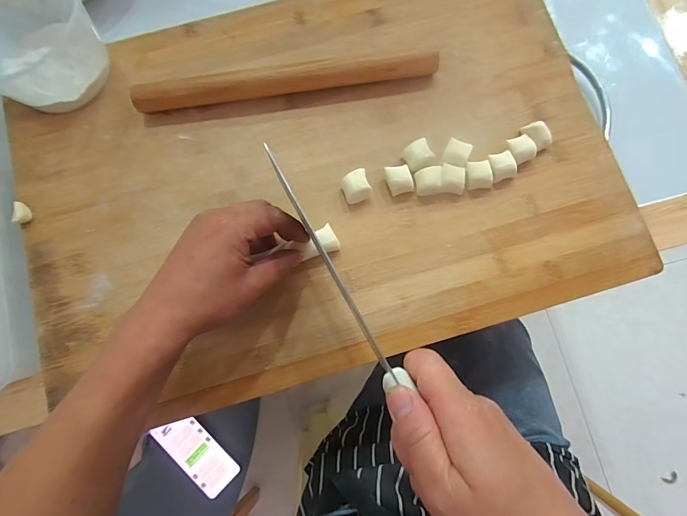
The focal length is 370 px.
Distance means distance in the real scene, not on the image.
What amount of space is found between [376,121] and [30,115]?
0.358m

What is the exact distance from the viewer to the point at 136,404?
0.832 ft

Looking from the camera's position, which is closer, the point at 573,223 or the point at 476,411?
the point at 476,411

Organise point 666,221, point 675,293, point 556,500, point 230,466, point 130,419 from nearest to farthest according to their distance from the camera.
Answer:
point 556,500 < point 130,419 < point 666,221 < point 230,466 < point 675,293

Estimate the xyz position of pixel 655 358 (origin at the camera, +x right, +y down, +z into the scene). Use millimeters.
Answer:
(904, 292, 1083)

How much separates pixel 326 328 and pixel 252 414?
38.1 cm

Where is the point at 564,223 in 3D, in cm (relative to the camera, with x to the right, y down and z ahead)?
(21.1, -3.3, 35.6)

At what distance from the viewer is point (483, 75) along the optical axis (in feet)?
1.260

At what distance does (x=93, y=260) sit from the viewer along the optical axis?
0.354 meters

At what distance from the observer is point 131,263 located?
351 mm

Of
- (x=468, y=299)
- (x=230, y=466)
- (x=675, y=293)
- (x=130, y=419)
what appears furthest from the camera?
(x=675, y=293)

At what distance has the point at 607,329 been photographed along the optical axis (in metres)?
1.098

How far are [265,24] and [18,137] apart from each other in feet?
0.925

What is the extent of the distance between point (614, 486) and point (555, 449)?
862mm

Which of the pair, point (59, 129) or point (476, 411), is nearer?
point (476, 411)

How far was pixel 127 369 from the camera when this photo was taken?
0.241 m

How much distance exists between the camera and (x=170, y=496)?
0.621 metres

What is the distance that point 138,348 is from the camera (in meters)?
0.245

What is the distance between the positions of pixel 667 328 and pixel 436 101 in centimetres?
117.2

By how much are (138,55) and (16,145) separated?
6.11 inches

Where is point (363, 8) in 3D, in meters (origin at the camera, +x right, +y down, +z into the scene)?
(0.022, -0.270, 0.404)

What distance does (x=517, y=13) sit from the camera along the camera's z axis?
0.399 meters

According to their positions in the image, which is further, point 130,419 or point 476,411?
point 130,419
